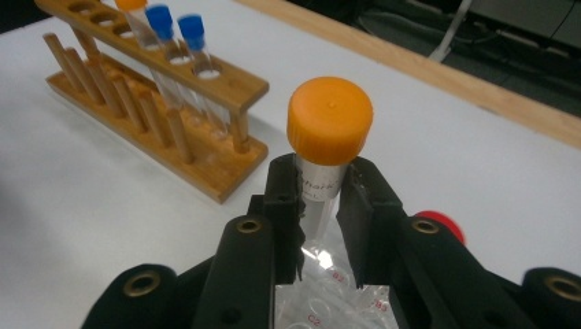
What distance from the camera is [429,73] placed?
42.8 cm

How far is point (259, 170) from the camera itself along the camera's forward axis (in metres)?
0.276

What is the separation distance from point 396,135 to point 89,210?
0.966ft

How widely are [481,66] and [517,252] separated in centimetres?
164.7

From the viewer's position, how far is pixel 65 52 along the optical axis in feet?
0.810

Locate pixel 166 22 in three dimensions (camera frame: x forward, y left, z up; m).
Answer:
(0.206, 0.086, 0.098)

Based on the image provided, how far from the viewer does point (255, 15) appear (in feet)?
1.486

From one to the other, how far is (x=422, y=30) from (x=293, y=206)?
2.007 metres

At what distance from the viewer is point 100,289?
0.203 meters

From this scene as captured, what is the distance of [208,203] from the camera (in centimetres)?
25.1

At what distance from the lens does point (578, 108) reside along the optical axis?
137.7 centimetres

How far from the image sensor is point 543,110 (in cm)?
39.4

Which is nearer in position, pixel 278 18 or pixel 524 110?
pixel 524 110

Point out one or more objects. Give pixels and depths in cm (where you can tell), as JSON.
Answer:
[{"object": "red cap", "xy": [448, 222]}, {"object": "orange cap", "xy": [329, 124], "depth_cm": 5.7}]

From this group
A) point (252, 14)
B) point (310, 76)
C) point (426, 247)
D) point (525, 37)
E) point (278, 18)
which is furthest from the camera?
point (525, 37)

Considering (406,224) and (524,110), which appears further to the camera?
(524,110)

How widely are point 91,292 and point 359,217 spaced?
0.689ft

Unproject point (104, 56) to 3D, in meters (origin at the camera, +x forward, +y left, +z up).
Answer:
(0.340, 0.213, 0.123)
